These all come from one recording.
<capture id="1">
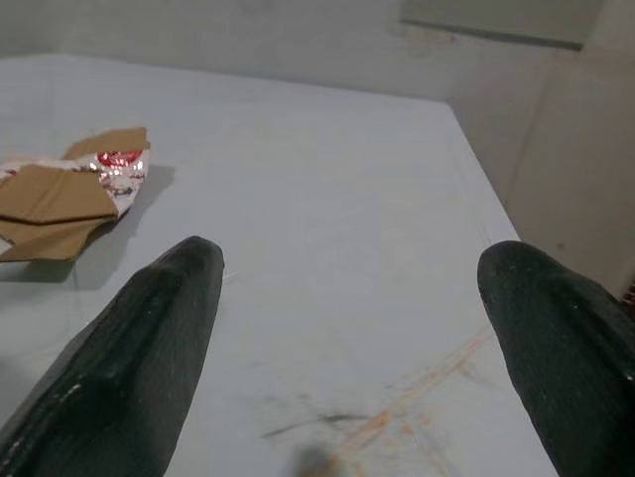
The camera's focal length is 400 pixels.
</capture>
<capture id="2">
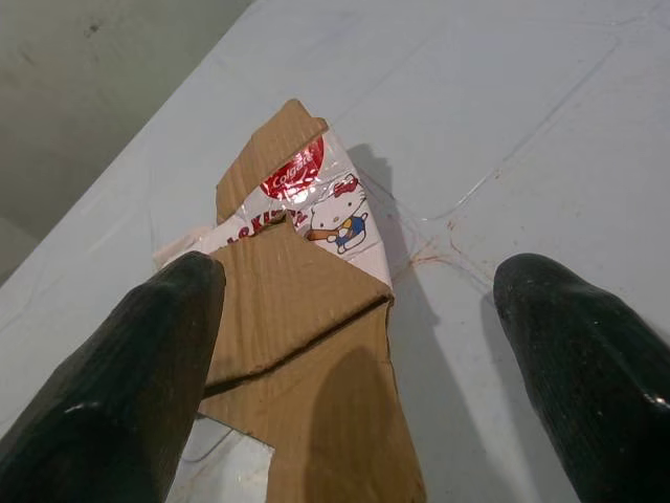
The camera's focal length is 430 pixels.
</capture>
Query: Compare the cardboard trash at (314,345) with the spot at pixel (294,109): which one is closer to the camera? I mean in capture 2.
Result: The cardboard trash at (314,345).
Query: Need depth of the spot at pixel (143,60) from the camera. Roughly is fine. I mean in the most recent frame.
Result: Approximately 905 mm.
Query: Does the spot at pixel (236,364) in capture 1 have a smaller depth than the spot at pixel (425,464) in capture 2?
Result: No.
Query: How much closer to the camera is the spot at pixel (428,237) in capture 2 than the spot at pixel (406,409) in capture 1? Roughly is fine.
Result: 27 mm.
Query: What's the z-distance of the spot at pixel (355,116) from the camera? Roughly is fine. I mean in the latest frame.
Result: Approximately 226 mm.
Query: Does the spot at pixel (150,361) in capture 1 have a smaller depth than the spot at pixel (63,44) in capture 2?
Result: Yes.
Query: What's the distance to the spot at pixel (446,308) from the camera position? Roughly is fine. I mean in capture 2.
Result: Approximately 117 mm.
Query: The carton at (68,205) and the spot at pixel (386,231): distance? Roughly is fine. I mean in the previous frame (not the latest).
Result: Approximately 220 mm.
